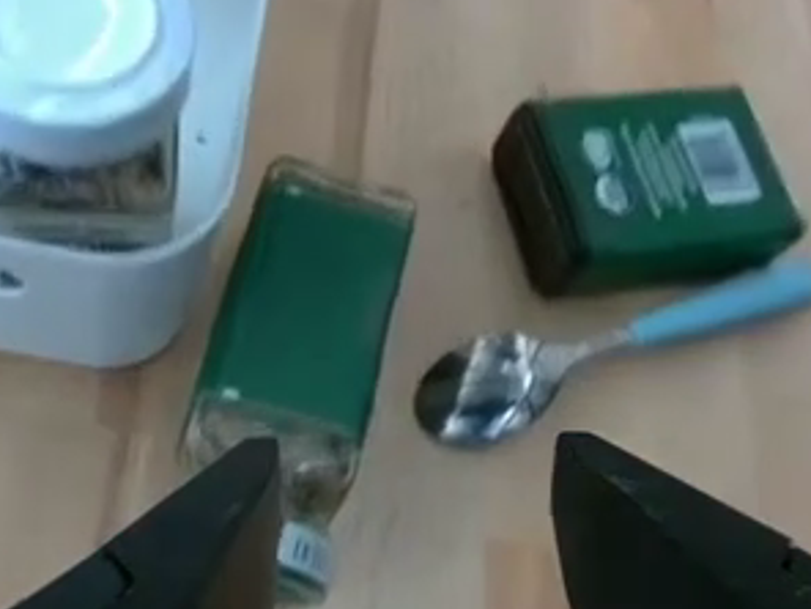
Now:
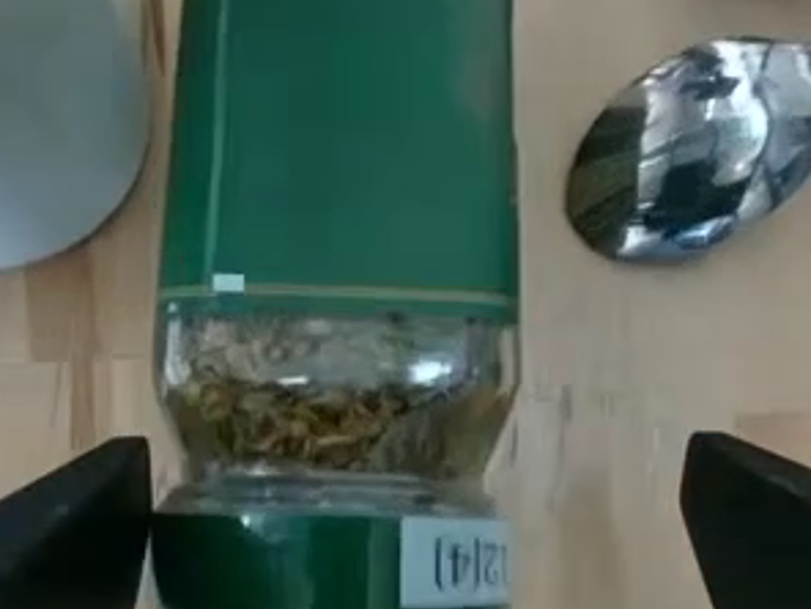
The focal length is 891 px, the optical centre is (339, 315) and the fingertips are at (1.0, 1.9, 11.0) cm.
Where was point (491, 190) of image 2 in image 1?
[365, 382]
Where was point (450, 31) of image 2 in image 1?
[365, 302]
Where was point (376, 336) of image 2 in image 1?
[293, 437]
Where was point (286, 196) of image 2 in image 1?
[266, 360]
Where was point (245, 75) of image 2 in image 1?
[262, 299]
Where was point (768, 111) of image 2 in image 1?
[533, 374]
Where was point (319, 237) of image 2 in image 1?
[278, 382]
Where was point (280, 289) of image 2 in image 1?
[255, 402]
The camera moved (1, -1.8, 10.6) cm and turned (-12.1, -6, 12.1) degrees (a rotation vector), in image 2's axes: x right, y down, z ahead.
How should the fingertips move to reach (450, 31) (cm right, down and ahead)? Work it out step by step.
Same point in image 1: (365, 302)
Lens distortion: small
With the camera's turn undone = (365, 302) rotated by (12.1, 6, -12.1) degrees = (437, 95)
Shift in y = 95 − 31 = 64 px
Pixels from centre = 95 − 315 = -220 px
Depth = (focal length × move down − pixels from centre × move ahead) ÷ shift = (891 × (-1.8) − (-220) × 10.6) ÷ 64 = (-1603.8 − (-2332)) ÷ 64 = 728.2 ÷ 64 = 11.4 cm
Right of the camera = (x − centre x) × depth ÷ focal length = (450 − 339) × 11.4 ÷ 891 = 1.4 cm
Down from the camera = (y − centre y) × depth ÷ focal length = (31 − 315) × 11.4 ÷ 891 = -3.6 cm
From the fingertips = (right, down, depth) − fingertips = (1.4, -3.6, 11.4) − (1.0, 1.9, 11.0) = (0.4, -5.5, 0.4) cm
Would the fingertips close on that exact spot? no
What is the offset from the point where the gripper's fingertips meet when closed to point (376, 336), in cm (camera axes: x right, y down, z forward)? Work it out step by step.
Same point in image 1: (293, 437)
Lens distortion: small
With the camera's turn undone = (293, 437) rotated by (12.1, 6, -12.1) degrees = (393, 246)
Shift in y = 246 − 336 = -90 px
Pixels from centre = 246 − 315 = -69 px
Depth = (focal length × move down − pixels from centre × move ahead) ÷ shift = (891 × (-1.8) − (-69) × 10.6) ÷ (-90) = (-1603.8 − (-731.4)) ÷ (-90) = -872.4 ÷ (-90) = 9.7 cm
Right of the camera = (x − centre x) × depth ÷ focal length = (376 − 339) × 9.7 ÷ 891 = 0.4 cm
Down from the camera = (y − centre y) × depth ÷ focal length = (336 − 315) × 9.7 ÷ 891 = 0.2 cm
From the fingertips = (right, down, depth) − fingertips = (0.4, 0.2, 9.7) − (1.0, 1.9, 11.0) = (-0.6, -1.7, -1.3) cm
Would the fingertips close on that exact spot? no
